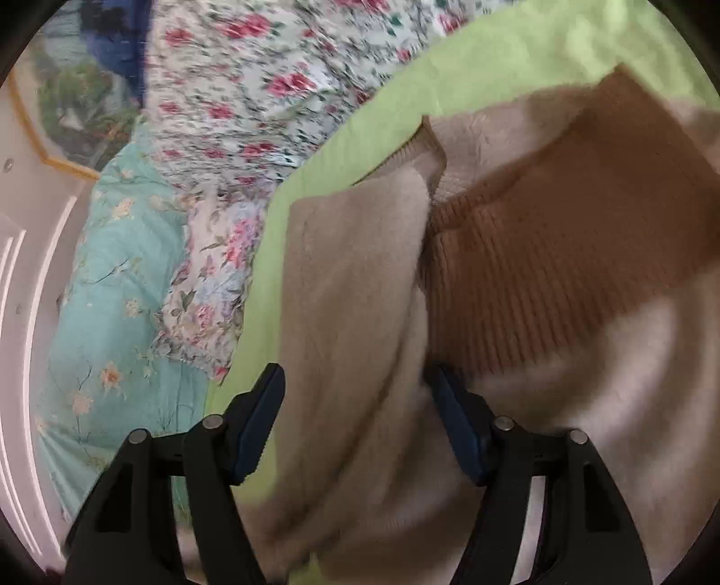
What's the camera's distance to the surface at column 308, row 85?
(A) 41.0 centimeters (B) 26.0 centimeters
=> (B) 26.0 centimeters
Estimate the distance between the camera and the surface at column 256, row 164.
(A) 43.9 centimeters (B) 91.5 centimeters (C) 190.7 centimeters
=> (A) 43.9 centimeters
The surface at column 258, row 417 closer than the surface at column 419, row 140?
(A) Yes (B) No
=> (A) Yes
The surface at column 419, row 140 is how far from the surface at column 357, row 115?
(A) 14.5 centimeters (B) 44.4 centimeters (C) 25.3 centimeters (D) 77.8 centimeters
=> (A) 14.5 centimeters
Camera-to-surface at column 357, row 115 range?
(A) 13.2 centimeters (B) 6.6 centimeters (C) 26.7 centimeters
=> (C) 26.7 centimeters
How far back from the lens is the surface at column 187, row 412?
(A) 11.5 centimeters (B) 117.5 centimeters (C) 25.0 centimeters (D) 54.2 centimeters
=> (D) 54.2 centimeters
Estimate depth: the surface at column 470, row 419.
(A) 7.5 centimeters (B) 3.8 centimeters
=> (A) 7.5 centimeters
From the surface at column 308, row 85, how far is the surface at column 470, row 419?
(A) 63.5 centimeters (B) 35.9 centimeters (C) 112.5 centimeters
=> (B) 35.9 centimeters
